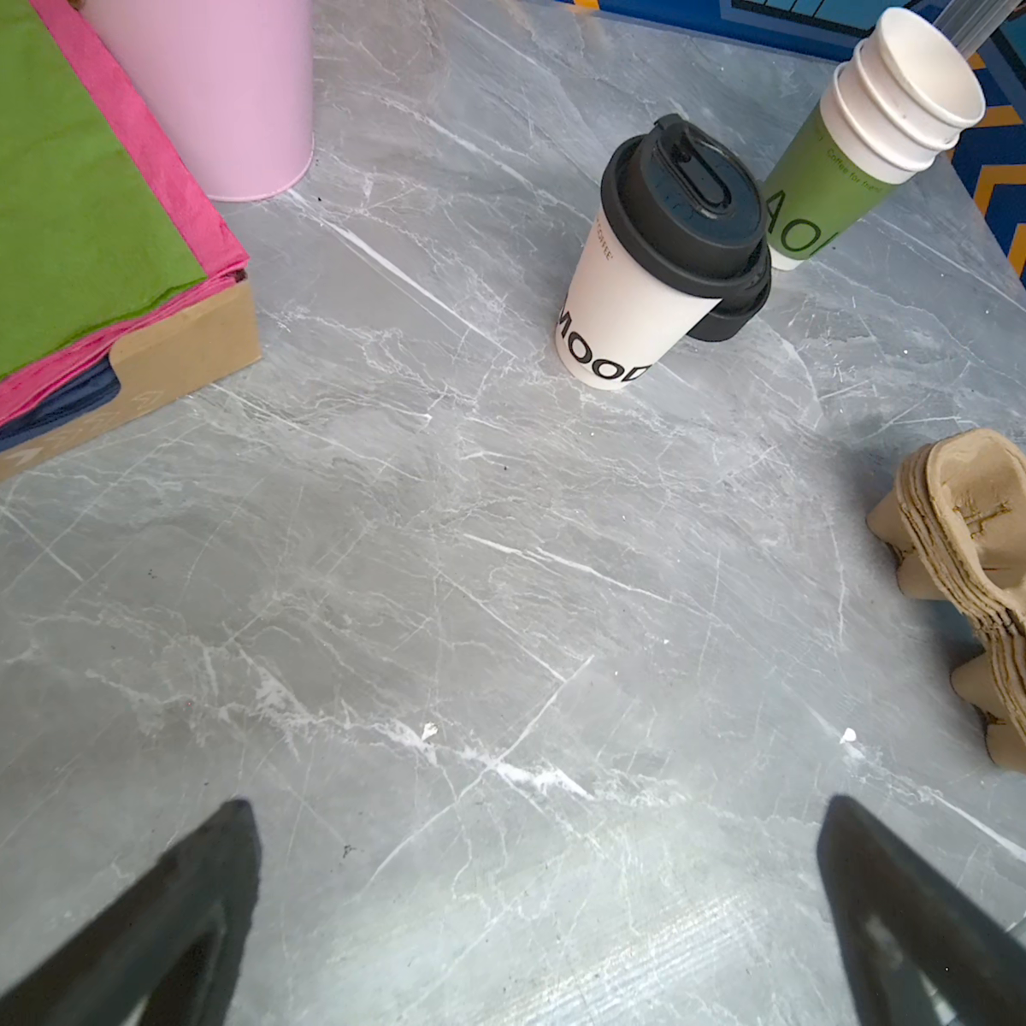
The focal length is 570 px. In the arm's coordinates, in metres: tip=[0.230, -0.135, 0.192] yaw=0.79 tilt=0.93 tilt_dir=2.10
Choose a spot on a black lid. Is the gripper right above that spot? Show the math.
Black lid: at (685, 211)
Spot straight below the gripper: (395, 800)
Gap right in the picture ≈ 0.091 m
Gap up in the picture ≈ 0.227 m
Picture right, in the arm's axes = (cos(yaw), sin(yaw)) = (cos(0.79), sin(0.79)) = (0.704, 0.710)
Picture up, in the arm's axes = (-sin(yaw), cos(yaw)) = (-0.710, 0.704)
Move = gap right × picture right + gap up × picture up = 0.091 × (0.704, 0.710) + 0.227 × (-0.710, 0.704) = (-0.097, 0.224) m
New position = tip + move = (0.230, -0.135) + (-0.097, 0.224) = (0.133, 0.089) m
Distance to move = √((-0.097)² + 0.224²) = 0.244 m
Lined up (within 0.02 m)? 0.244 ≥ 0.02, so no
